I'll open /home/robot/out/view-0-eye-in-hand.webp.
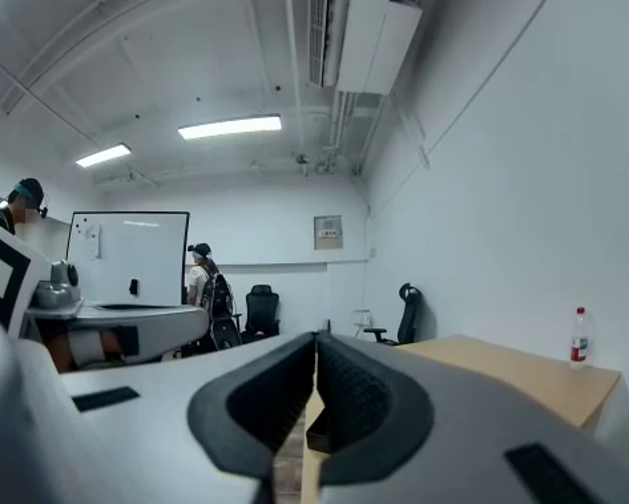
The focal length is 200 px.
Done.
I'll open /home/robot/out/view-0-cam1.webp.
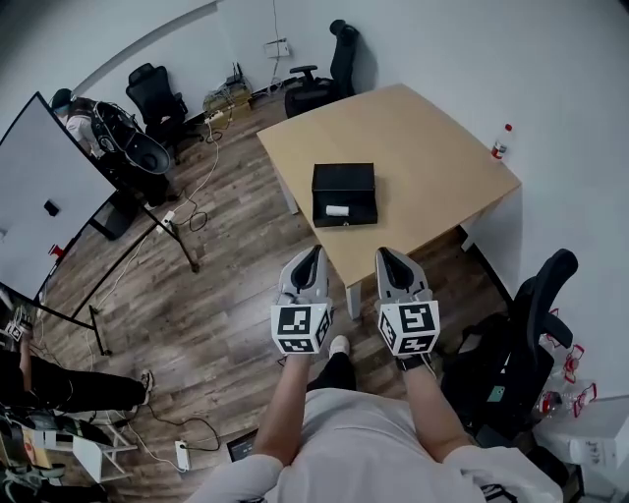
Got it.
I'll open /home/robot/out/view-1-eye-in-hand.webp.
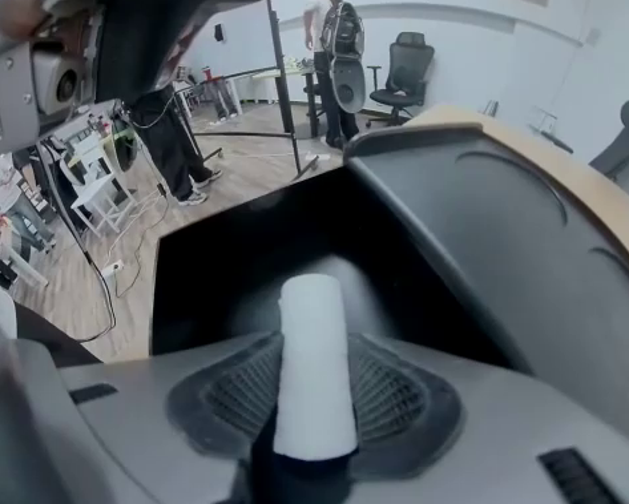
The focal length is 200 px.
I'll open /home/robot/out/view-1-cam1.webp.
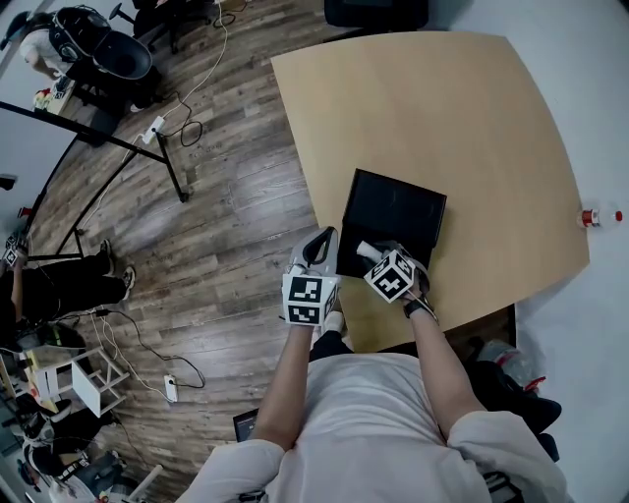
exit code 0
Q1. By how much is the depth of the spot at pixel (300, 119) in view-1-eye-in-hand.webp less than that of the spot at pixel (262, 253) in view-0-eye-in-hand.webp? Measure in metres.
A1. 0.68

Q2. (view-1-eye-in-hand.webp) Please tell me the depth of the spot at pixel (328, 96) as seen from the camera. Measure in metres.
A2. 1.56

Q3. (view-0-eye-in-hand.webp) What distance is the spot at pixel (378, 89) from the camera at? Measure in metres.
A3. 1.57

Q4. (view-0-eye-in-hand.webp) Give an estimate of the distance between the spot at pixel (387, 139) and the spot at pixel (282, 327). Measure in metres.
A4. 3.31

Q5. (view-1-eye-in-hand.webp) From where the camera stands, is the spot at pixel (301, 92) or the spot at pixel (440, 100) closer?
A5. spot at pixel (440, 100)

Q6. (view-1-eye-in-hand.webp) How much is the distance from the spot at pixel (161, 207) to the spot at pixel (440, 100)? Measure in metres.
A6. 3.37

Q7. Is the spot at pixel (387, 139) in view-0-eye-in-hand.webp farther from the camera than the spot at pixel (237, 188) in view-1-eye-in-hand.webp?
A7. yes

